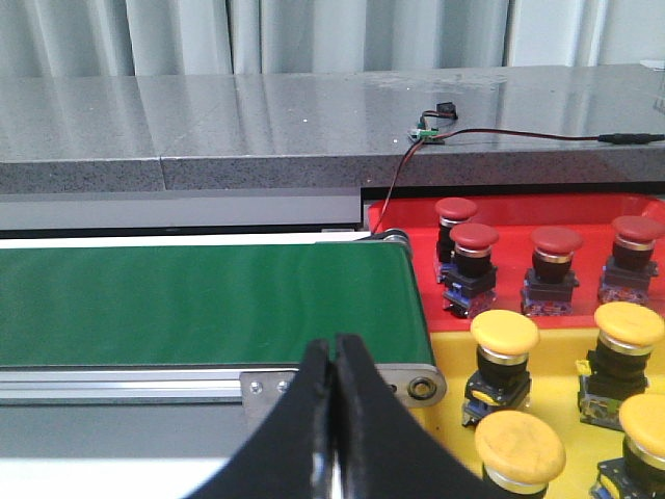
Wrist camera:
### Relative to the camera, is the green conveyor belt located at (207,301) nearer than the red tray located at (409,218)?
Yes.

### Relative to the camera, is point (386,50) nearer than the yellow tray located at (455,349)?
No.

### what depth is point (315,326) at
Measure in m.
Maybe 0.321 metres.

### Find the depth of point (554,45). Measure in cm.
114.1 centimetres from the camera.

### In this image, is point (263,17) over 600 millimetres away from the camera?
Yes.

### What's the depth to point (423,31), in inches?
Its depth is about 48.9 inches.

